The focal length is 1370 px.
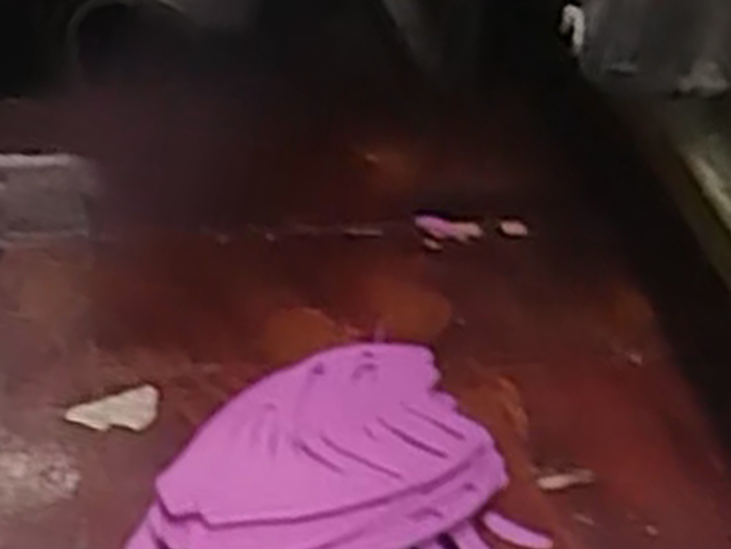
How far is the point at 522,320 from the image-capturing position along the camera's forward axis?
2.403 feet

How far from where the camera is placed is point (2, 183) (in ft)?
2.843

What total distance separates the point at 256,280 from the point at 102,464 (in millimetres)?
164

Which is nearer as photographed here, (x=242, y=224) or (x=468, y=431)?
(x=468, y=431)

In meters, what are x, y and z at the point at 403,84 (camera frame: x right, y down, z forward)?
(0.030, -0.158, 1.158)

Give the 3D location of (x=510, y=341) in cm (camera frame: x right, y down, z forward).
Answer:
(7.3, 3.5, 71.2)

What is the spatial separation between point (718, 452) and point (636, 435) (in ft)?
0.161

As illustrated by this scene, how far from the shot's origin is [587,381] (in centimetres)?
67.4

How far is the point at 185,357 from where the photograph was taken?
700 mm

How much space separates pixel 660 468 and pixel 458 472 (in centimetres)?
10.7

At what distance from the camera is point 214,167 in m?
0.865

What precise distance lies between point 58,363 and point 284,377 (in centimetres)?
13.1

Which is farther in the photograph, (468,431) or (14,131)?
(14,131)

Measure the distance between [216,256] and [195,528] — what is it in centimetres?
25.6

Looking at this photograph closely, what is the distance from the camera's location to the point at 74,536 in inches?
23.16

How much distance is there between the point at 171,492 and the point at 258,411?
58 millimetres

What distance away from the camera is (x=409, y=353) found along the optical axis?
640mm

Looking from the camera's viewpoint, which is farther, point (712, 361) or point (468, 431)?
point (712, 361)

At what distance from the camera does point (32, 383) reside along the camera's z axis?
2.219 feet

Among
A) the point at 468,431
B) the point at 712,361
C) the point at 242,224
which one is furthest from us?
the point at 242,224

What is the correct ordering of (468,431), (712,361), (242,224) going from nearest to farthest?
(468,431) → (712,361) → (242,224)

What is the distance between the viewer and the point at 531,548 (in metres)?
0.599

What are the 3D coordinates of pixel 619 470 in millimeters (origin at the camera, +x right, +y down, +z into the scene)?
(113, 89, 631)
